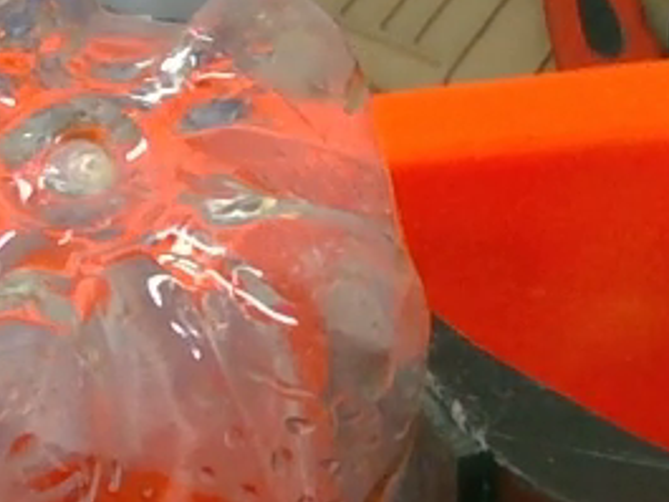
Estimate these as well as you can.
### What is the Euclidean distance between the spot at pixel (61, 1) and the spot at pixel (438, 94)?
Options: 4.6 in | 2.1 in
4.6 in

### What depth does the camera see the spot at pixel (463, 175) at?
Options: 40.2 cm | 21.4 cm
21.4 cm

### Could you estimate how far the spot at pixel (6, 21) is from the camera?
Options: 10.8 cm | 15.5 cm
10.8 cm

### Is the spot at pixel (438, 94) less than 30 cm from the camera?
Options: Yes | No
Yes

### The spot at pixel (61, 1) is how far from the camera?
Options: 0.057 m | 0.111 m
0.111 m

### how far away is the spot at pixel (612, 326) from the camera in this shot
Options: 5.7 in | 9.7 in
9.7 in

